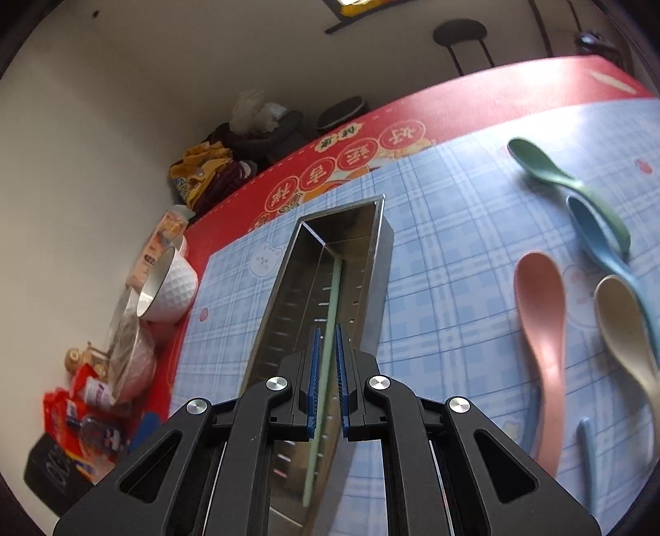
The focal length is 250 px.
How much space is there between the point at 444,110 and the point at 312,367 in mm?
383

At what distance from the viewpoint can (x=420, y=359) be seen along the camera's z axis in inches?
6.23

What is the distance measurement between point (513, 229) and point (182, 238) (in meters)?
0.626

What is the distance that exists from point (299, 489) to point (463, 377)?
150mm

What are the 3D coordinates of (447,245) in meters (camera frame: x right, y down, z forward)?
(0.099, -0.023, 0.190)

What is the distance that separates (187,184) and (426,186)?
2.877 ft

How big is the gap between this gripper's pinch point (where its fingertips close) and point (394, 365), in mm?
67

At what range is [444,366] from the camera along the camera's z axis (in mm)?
147

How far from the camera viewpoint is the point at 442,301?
0.170 m

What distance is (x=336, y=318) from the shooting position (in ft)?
0.713

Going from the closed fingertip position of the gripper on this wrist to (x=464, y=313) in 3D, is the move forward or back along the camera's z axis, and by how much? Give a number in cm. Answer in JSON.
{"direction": "forward", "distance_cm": 2.7}

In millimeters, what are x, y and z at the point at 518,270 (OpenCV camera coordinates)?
(121, -2, 126)

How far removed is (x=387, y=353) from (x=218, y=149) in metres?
0.951

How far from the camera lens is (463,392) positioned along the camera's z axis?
0.130 m

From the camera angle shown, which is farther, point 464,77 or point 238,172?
point 238,172

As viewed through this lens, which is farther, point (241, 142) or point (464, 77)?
point (241, 142)

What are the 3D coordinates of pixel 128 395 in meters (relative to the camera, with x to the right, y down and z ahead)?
(-0.354, 0.218, 0.316)

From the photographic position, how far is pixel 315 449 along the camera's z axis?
16.0 centimetres

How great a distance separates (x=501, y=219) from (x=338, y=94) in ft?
3.516

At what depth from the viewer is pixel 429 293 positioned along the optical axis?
0.179 m

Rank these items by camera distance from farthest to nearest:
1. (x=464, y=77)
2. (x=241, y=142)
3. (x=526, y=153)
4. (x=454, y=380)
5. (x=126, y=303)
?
(x=241, y=142) > (x=126, y=303) > (x=464, y=77) > (x=526, y=153) > (x=454, y=380)

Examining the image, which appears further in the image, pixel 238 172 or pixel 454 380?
pixel 238 172

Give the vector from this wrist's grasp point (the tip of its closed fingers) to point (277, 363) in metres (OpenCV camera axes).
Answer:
(-0.042, 0.041, 0.079)

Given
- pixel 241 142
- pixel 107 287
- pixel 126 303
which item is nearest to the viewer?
pixel 126 303

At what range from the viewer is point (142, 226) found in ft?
2.359

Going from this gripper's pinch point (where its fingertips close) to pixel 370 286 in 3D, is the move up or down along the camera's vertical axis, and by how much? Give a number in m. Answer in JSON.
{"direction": "up", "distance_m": 0.028}

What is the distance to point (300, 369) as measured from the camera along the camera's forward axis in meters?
0.087
